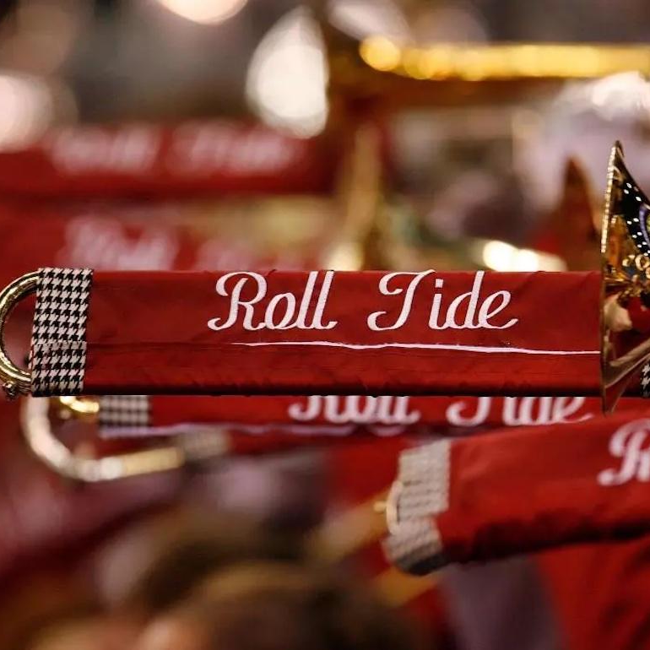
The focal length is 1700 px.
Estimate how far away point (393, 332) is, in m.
1.348
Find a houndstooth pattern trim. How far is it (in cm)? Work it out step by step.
Position in the image: (60, 331)
Endpoints: (55, 395), (66, 269)
Span in the image = √((66 − 55)² + (395 − 269)²) = 126 px
Actual span ≈ 10.1 cm
Depth = focal length × actual span / span in the image = 1700 × 10.1 / 126 = 136.3 cm
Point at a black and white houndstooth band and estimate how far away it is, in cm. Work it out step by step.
Position in the image: (419, 509)
Endpoints: (410, 572), (430, 444)
Span in the image = √((430 − 410)² + (572 − 444)²) = 130 px
Actual span ≈ 10.5 cm
Depth = focal length × actual span / span in the image = 1700 × 10.5 / 130 = 137.3 cm
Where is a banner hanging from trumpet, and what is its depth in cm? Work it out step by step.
Position in the image: (312, 333)
Endpoints: (35, 333), (595, 333)
Span in the image = 595 − 35 = 560 px
Actual span ≈ 44.7 cm
Depth = focal length × actual span / span in the image = 1700 × 44.7 / 560 = 135.7 cm
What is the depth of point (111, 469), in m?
1.845
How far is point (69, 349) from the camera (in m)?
1.361
